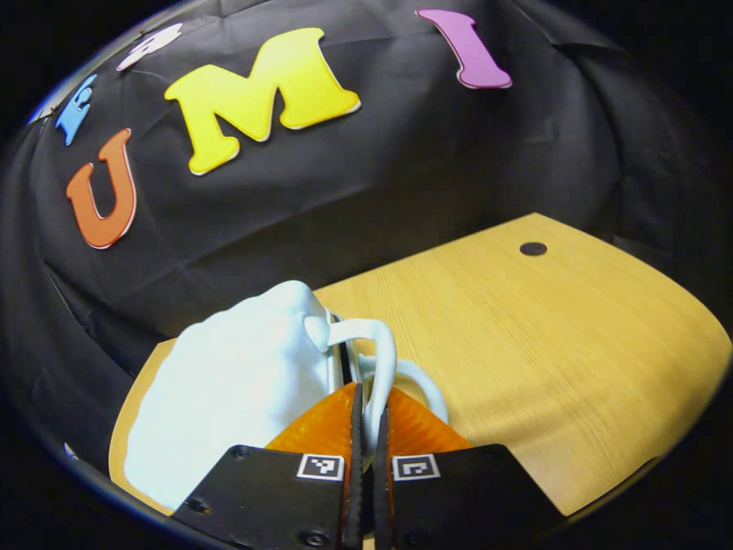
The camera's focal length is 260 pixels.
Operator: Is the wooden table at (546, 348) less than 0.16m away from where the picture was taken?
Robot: no
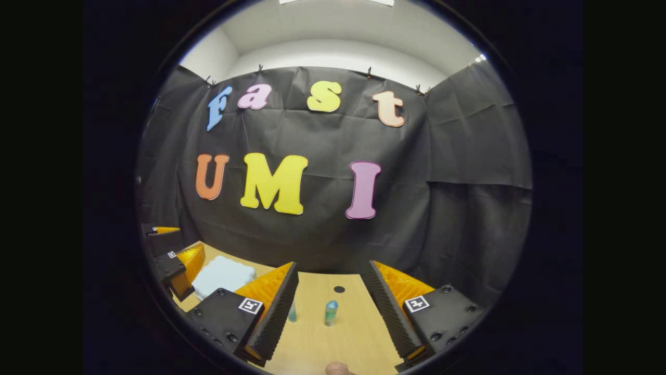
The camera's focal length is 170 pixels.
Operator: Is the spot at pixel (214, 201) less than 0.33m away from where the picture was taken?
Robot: no
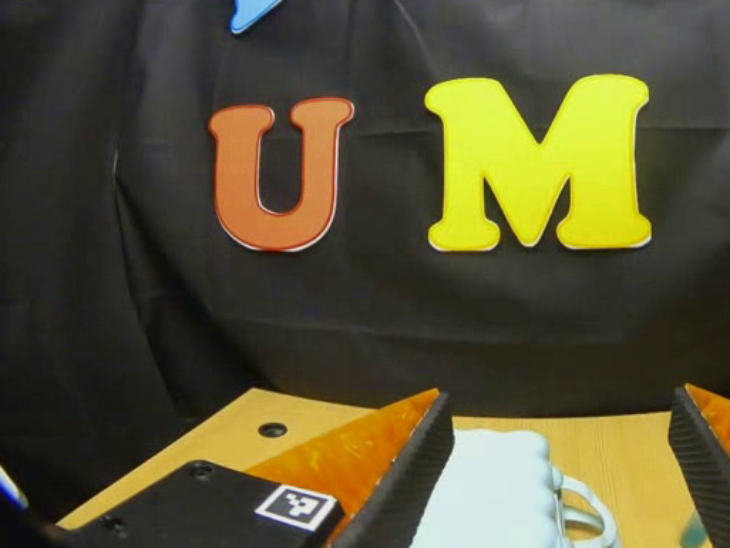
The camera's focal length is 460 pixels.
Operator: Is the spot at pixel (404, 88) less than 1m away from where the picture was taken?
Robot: yes
